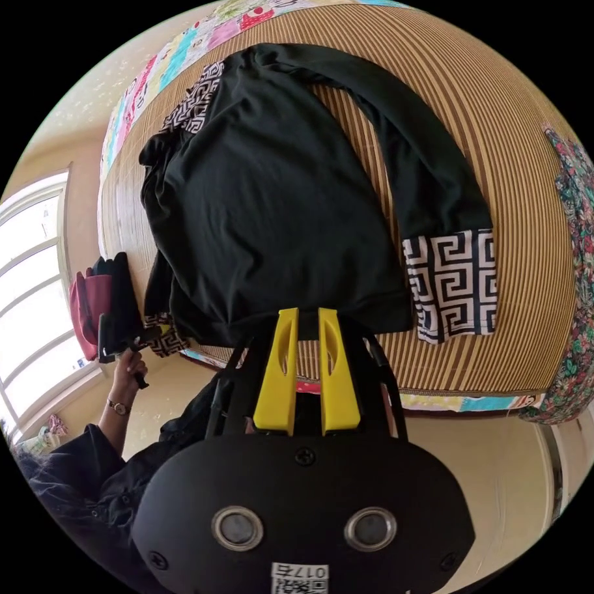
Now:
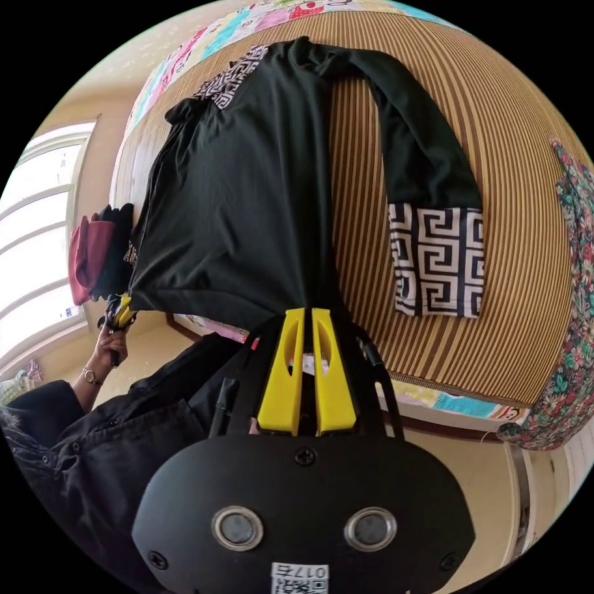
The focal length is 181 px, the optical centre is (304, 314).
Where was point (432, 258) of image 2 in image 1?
[448, 284]
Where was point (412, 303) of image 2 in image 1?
[435, 333]
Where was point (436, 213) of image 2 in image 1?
[449, 239]
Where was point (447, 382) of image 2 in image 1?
[469, 388]
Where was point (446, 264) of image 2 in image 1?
[462, 288]
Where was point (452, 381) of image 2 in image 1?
[474, 387]
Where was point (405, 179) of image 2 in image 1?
[417, 210]
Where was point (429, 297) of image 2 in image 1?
[449, 323]
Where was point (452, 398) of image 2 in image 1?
[475, 400]
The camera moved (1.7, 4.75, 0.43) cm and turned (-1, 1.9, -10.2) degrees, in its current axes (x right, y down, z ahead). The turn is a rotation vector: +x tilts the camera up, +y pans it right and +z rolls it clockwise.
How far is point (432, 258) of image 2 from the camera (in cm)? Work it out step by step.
Same point in image 1: (448, 284)
Lens distortion: too large to triangulate
Depth ≈ 14.3 cm
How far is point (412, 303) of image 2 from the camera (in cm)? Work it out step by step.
Same point in image 1: (435, 333)
Lens distortion: too large to triangulate
Depth ≈ 14.9 cm
